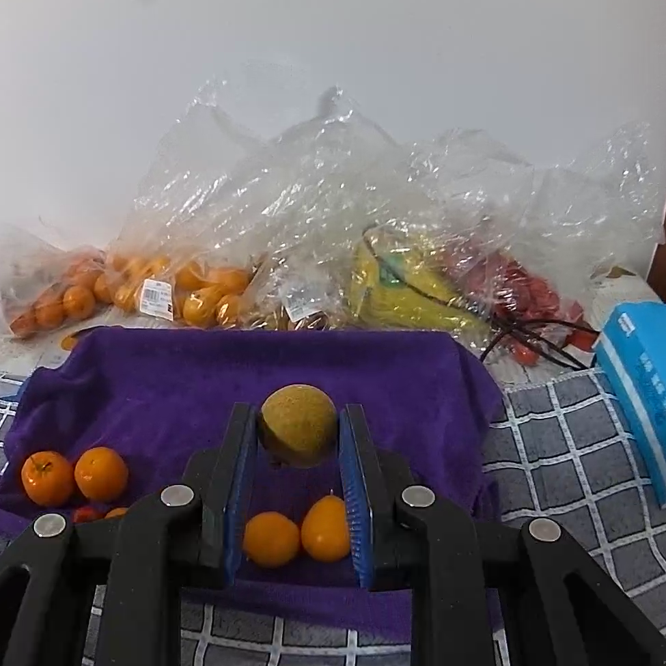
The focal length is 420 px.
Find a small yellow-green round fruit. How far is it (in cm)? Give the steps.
Location: (298, 419)
Edges: (298, 384), (298, 467)
Span in pixels = 467 - 384 = 83 px
Actual span: about 2.4 cm
Distance = focal length * actual span / span in pixels = 420 * 2.4 / 83 = 12.1 cm
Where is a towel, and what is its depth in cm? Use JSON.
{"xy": [154, 394], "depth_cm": 34.6}
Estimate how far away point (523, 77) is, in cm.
34.1
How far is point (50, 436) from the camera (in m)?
0.291
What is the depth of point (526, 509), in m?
0.220
